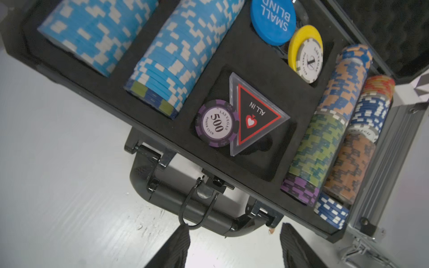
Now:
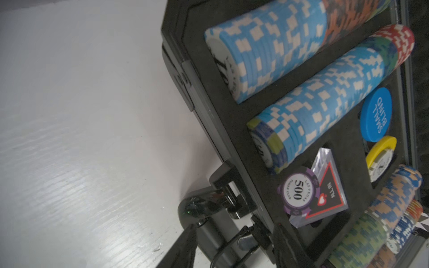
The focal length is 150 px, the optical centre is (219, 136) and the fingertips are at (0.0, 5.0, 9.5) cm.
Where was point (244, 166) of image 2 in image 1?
[139, 123]
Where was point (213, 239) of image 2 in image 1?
[174, 199]
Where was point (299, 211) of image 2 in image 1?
[226, 139]
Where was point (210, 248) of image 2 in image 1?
[174, 206]
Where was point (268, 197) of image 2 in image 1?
[182, 140]
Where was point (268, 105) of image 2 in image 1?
[136, 64]
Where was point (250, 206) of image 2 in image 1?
[168, 153]
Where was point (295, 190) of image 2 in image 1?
[214, 124]
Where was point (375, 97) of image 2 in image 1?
out of view
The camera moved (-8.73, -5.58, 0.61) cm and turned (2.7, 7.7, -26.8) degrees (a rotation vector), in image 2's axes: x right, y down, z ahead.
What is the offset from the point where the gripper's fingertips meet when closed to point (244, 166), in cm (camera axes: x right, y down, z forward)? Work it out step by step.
Match in image 1: (139, 123)
Lens distortion: small
Corrected for the turn = (139, 123) rotated by (-2.7, -7.7, 26.8) degrees = (127, 87)
Disparity in x = 127 - 244 = -117 px
Pixels from centre = 127 - 219 = -92 px
Depth = (focal length * move right - pixels from centre * move ahead) / disparity = (150 * (-8.73) - (-92) * 0.61) / (-117) = (-1309.5 - (-56.12)) / (-117) = -1253.38 / (-117) = 10.7 cm
Right of the camera = (x - centre x) * depth / focal length = (244 - 219) * 10.7 / 150 = 1.8 cm
Down from the camera = (y - centre y) * depth / focal length = (166 - 136) * 10.7 / 150 = 2.1 cm
Offset = (right, down, depth) - fingertips = (1.8, 2.1, 10.7) - (0.0, 5.0, 9.5) = (1.8, -2.9, 1.2) cm
Between the fingers? no
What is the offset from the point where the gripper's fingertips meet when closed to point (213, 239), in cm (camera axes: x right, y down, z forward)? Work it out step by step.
Match in image 1: (174, 199)
Lens distortion: small
Corrected for the turn = (174, 199) rotated by (-2.7, -7.7, 26.8) degrees = (123, 177)
Disparity in x = 123 - 213 = -90 px
Pixels from centre = 123 - 219 = -96 px
Depth = (focal length * move right - pixels from centre * move ahead) / disparity = (150 * (-8.73) - (-96) * 0.61) / (-90) = (-1309.5 - (-58.56)) / (-90) = -1250.94 / (-90) = 13.9 cm
Right of the camera ≈ -0.6 cm
Down from the camera ≈ 9.0 cm
Offset = (right, down, depth) - fingertips = (-0.6, 9.0, 13.9) - (0.0, 5.0, 9.5) = (-0.6, 4.0, 4.4) cm
Between the fingers? no
